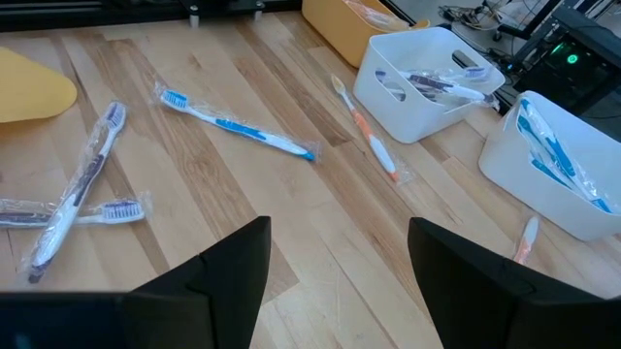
Moving from the orange-and-white toothbrush located at (375, 144) to the white toothbrush located at (63, 216), does the horizontal pixel coordinate increase?
Answer: No.
If the photo is cropped starting at the lower edge, would the orange-and-white toothbrush located at (375, 144) be removed before the white toothbrush located at (63, 216)?
Answer: No.
Pushing the blue-and-white toothbrush located at (176, 100) from its right side in the image, would it travel toward the edge or the middle of the photo?
Answer: The edge.
Someone who gets it wrong says the blue-and-white toothbrush located at (176, 100) is on which side of the gripper in the camera view, left or right?
Answer: Right.
With one ping from a sonar on the camera, would it pick up the echo off the orange-and-white toothbrush located at (375, 144) after the one off the white toothbrush located at (63, 216)?
Answer: Yes.
Would the orange-and-white toothbrush located at (375, 144) lead if the orange-and-white toothbrush located at (375, 144) and the white toothbrush located at (63, 216) got reeled in toward the camera together?
Answer: No.
